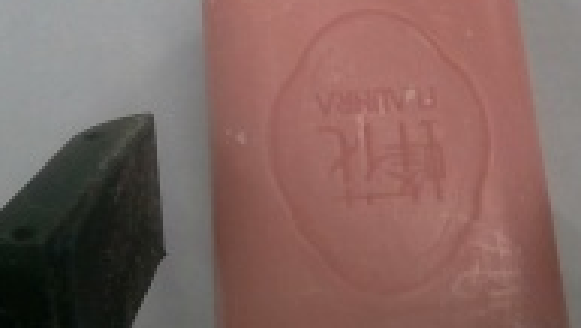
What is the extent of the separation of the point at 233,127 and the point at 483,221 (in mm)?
39

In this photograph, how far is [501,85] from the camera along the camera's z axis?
0.10m

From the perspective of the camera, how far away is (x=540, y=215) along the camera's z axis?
9.4 cm

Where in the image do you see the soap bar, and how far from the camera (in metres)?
(377, 170), 0.095 metres

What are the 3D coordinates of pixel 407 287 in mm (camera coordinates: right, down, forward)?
(17, 17, 92)

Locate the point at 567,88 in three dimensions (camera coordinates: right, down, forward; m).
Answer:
(0.054, -0.015, 0.125)

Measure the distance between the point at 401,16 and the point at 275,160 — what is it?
0.097 feet

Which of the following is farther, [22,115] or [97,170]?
[22,115]

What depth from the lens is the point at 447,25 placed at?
9.9cm

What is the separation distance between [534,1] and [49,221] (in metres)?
0.10

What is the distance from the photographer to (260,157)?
0.10 metres

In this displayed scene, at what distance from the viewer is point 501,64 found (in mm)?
98

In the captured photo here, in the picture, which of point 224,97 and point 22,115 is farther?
point 22,115

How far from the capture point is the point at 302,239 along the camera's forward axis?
9.4cm

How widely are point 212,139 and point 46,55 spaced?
2.01 inches

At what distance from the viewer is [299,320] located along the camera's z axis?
0.09 metres

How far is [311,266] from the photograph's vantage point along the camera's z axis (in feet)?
0.31

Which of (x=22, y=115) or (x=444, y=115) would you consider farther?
(x=22, y=115)
